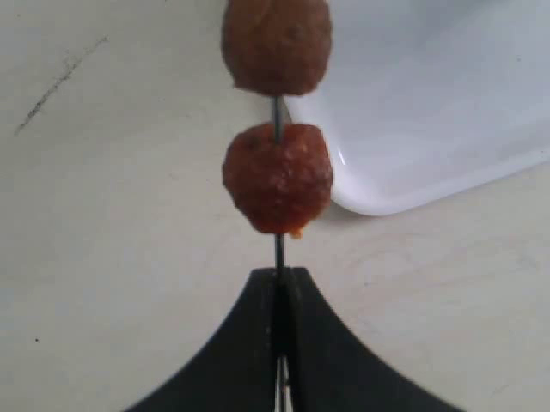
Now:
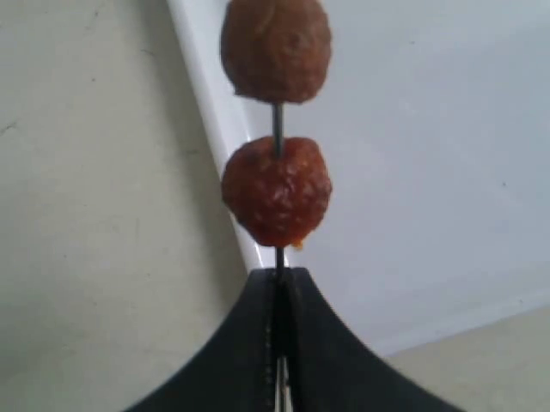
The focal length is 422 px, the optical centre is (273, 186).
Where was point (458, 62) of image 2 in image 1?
out of view
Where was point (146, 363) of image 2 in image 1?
[218, 224]
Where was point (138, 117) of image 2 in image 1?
[202, 26]
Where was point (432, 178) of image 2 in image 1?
[454, 59]
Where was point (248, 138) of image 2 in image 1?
hidden
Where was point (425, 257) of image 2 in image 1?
[452, 125]
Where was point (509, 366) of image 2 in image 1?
[537, 217]
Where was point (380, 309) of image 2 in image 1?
[415, 171]
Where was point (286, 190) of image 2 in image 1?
moved
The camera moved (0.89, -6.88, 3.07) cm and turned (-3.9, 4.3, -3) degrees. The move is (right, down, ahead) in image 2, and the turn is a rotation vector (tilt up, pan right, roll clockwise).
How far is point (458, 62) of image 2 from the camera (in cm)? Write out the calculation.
Same point in image 1: out of view, so can't triangulate
Depth ≈ 18.2 cm
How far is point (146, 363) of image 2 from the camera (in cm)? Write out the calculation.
Same point in image 1: (218, 224)
Lens distortion: small
Corrected for the turn = (218, 224) rotated by (3.9, -4.3, 3) degrees = (184, 192)
Disparity in y = 192 - 363 = -171 px
Pixels from centre = 192 - 186 = 6 px
Depth = (focal length · move down - pixels from centre · move ahead) / disparity = (422 · (-6.88) - 6 · 3.07) / (-171) = (-2903.36 - 18.42) / (-171) = -2921.78 / (-171) = 17.1 cm
